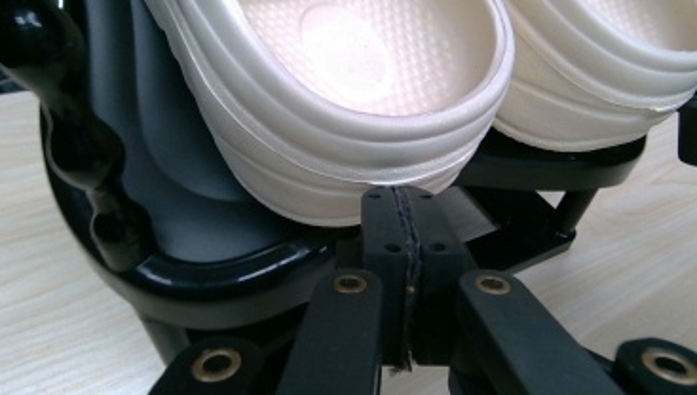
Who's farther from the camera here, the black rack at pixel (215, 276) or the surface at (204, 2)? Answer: black rack at pixel (215, 276)
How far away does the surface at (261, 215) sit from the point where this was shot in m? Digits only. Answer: 0.147
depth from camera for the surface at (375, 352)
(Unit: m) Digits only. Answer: 0.057
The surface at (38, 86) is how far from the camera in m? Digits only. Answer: 0.089
